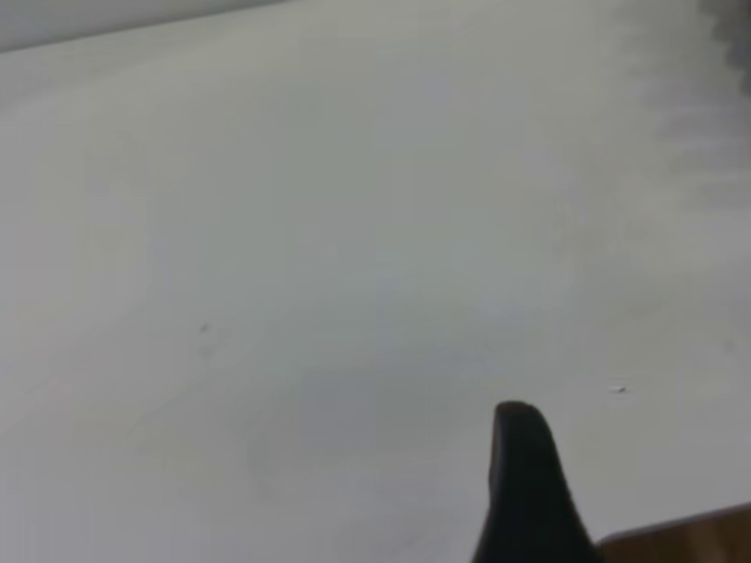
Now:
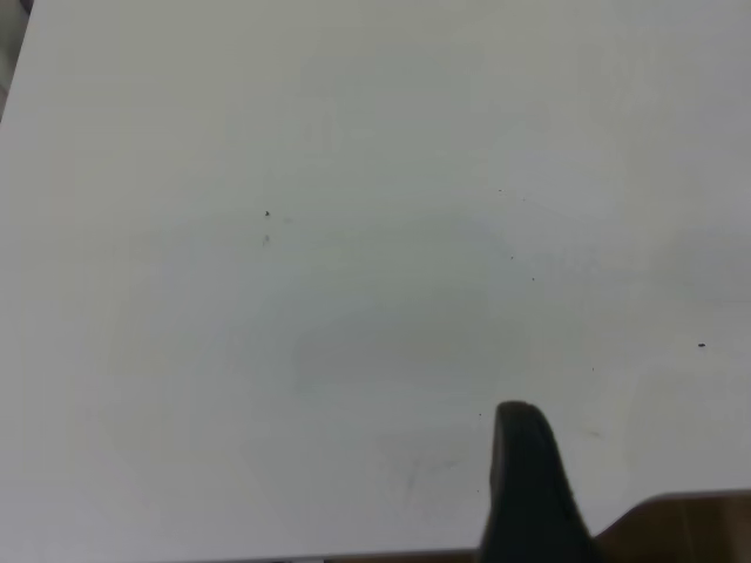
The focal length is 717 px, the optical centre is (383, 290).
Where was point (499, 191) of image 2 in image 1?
[402, 278]
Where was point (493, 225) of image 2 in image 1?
[401, 310]
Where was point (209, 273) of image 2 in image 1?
[138, 394]
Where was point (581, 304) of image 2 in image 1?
[488, 373]
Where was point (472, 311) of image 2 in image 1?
[392, 393]
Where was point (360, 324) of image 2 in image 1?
[290, 421]
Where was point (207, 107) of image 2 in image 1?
[118, 234]
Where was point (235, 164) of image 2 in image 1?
[152, 285]
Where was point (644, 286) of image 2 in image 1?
[541, 349]
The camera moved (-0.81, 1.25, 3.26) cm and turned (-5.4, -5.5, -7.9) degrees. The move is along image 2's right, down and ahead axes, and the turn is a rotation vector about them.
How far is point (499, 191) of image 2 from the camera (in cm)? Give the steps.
Same point in image 1: (402, 278)
Lens distortion: small
With the camera's turn undone = (402, 278) rotated by (5.4, 5.5, 7.9) degrees = (478, 217)
Shift in y = 217 - 191 = 26 px
Pixels from centre = 217 - 290 = -73 px
Depth = (focal length * move down - pixels from centre * move ahead) / shift = (717 * 1.25 - (-73) * 3.26) / 26 = (896.25 - (-237.98)) / 26 = 1134.23 / 26 = 43.6 cm
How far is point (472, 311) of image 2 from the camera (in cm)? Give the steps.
Same point in image 1: (392, 393)
Lens distortion: small
With the camera's turn undone = (392, 393) rotated by (5.4, 5.5, 7.9) degrees = (451, 330)
Shift in x = 451 - 472 = -21 px
Pixels from centre = 451 - 383 = 68 px
Depth = (focal length * move right - pixels from centre * move ahead) / shift = (717 * (-0.81) - 68 * 3.26) / (-21) = (-580.77 - 221.68) / (-21) = -802.45 / (-21) = 38.2 cm
